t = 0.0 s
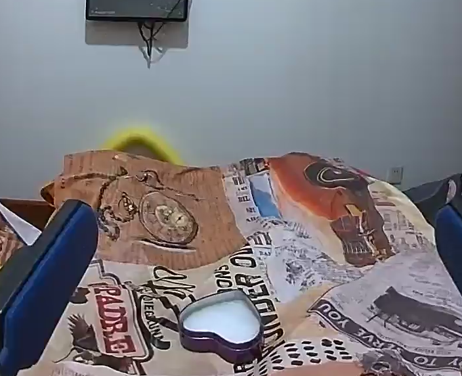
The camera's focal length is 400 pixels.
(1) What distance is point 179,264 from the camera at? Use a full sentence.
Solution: From the viewpoint of this photo, point 179,264 is 740 millimeters away.
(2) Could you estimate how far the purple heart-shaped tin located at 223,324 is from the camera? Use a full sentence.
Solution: From the lens, the purple heart-shaped tin located at 223,324 is about 470 millimeters away.
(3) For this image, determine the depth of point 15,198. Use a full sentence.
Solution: In this image, the depth of point 15,198 is roughly 1631 millimeters.
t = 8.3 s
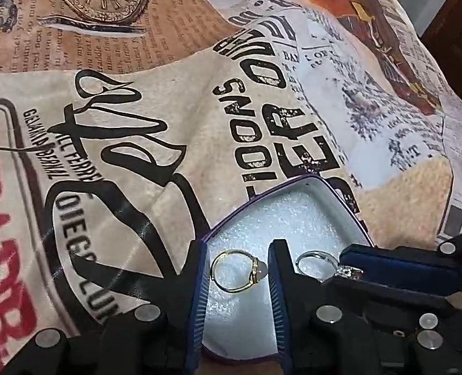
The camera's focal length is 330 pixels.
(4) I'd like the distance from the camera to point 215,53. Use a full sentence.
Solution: The distance between the lens and point 215,53 is 293 millimeters.
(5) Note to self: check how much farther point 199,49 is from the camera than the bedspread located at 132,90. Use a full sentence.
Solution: With the bedspread located at 132,90 set to zero depth, point 199,49 sits at 77 millimeters.
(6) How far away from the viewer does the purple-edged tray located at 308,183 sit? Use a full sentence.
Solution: The estimated depth of the purple-edged tray located at 308,183 from the camera is 164 millimeters.
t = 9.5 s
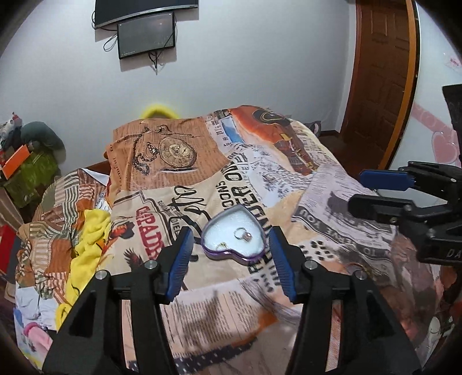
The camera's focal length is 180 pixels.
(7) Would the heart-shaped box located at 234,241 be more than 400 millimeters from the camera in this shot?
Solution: no
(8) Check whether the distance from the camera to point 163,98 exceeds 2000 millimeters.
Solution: no
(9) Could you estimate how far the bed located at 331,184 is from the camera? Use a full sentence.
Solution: From the viewpoint of this photo, the bed located at 331,184 is 374 millimeters away.
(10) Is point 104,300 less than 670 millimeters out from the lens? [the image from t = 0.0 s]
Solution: yes
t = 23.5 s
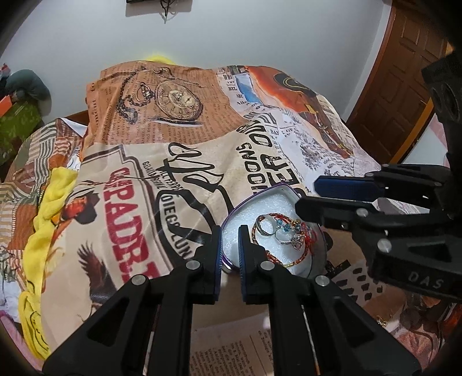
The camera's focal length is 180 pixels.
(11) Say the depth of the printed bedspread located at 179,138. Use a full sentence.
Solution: The distance from the camera to the printed bedspread located at 179,138 comes out to 340 millimeters.
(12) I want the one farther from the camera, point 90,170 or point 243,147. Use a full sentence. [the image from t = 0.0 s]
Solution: Comparing point 243,147 and point 90,170, the more distant object is point 243,147.
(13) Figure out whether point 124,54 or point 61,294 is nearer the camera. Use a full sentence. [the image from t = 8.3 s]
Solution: Comparing point 61,294 with point 124,54, the nearer to the camera is point 61,294.
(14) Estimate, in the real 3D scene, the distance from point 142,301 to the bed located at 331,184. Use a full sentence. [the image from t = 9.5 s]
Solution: The bed located at 331,184 lies at a distance from point 142,301 of about 425 millimeters.
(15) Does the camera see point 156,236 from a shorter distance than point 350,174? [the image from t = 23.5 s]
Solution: yes
